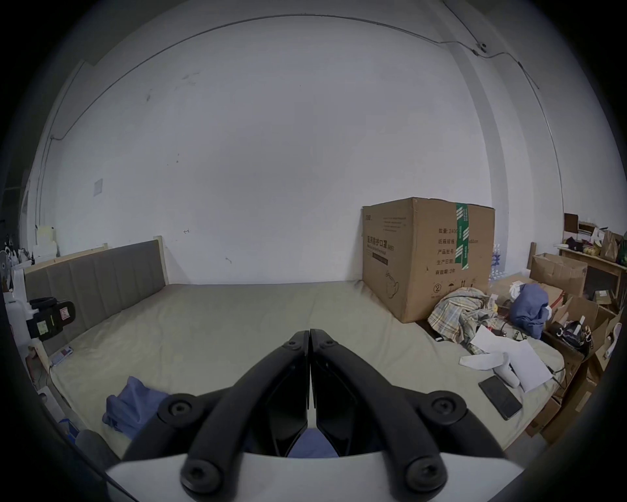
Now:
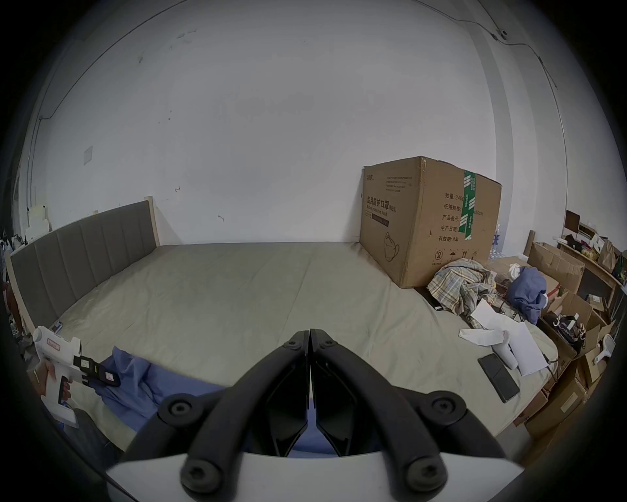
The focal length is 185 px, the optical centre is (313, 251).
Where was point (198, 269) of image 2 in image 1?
[208, 310]
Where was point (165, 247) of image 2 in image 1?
[174, 286]
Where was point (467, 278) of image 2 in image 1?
[466, 307]
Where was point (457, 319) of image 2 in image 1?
[457, 347]
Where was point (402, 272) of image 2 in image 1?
[403, 308]
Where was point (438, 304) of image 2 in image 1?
[438, 335]
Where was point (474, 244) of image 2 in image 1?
[471, 272]
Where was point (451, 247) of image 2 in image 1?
[448, 279]
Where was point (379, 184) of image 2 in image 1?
[377, 224]
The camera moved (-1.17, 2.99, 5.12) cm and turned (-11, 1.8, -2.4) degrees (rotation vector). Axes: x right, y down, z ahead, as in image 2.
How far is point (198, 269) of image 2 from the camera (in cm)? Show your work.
Same point in image 1: (208, 310)
Lens distortion: too large to triangulate
Estimated depth: about 77.1 cm
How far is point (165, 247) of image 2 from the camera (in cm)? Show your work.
Same point in image 1: (174, 286)
Lens distortion: too large to triangulate
Estimated depth: about 107.1 cm
